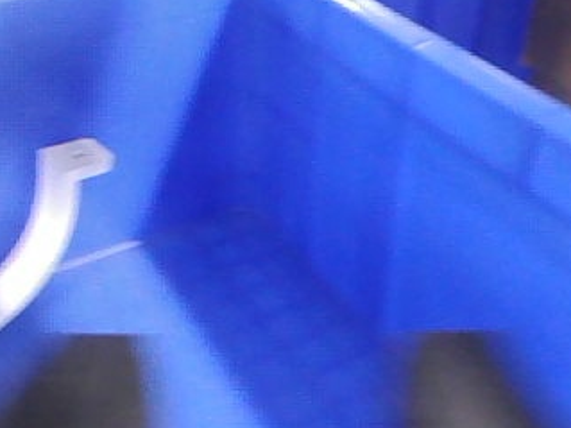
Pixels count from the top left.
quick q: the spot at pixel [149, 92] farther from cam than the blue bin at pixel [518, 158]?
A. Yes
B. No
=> A
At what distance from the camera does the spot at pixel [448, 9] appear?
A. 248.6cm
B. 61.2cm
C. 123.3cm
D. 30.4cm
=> B
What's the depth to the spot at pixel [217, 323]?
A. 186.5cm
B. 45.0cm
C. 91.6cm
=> B
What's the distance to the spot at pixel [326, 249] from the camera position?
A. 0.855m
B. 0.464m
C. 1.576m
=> B
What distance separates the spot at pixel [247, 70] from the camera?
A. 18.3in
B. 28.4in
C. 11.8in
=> A
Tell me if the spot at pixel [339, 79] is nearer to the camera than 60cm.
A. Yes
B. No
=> A
